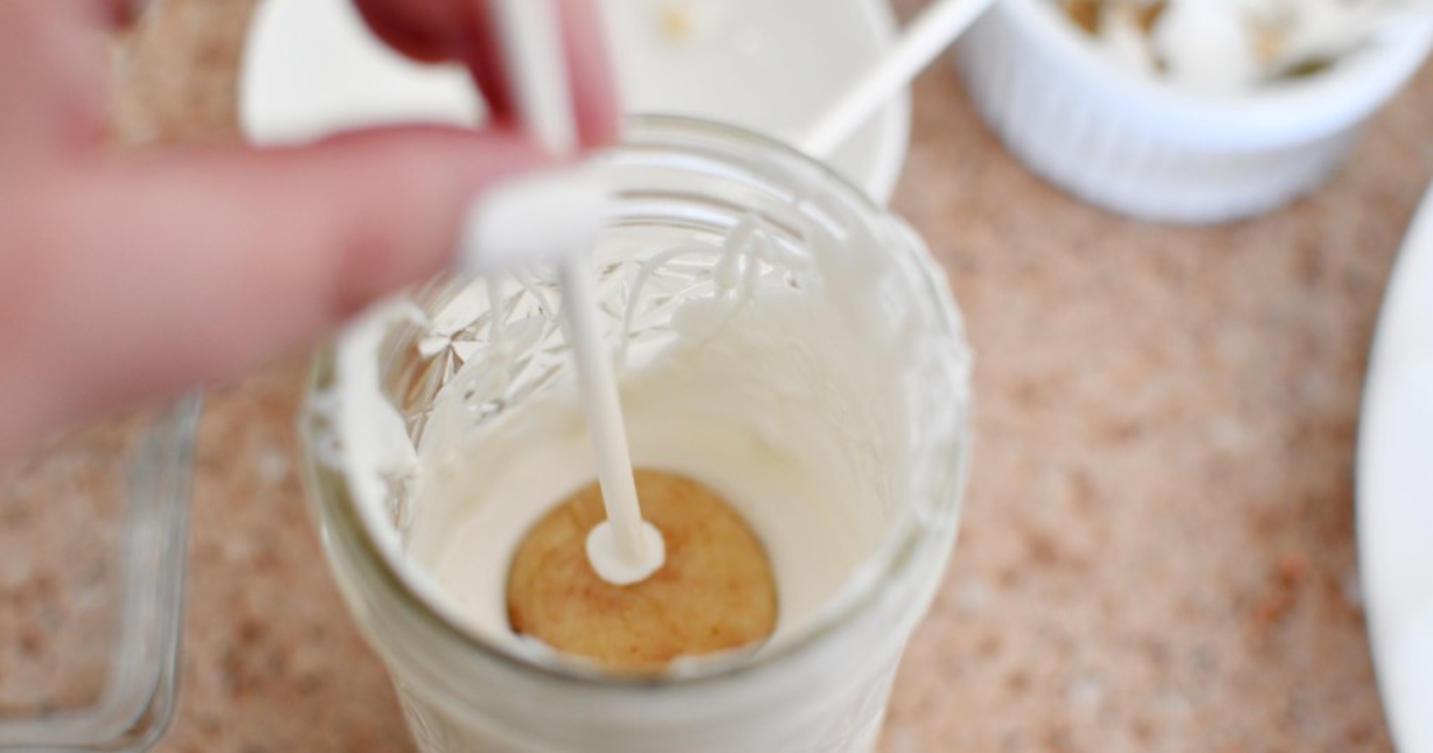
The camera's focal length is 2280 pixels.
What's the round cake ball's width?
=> 3.7 cm
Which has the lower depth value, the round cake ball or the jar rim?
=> The jar rim
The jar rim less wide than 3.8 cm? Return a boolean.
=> False
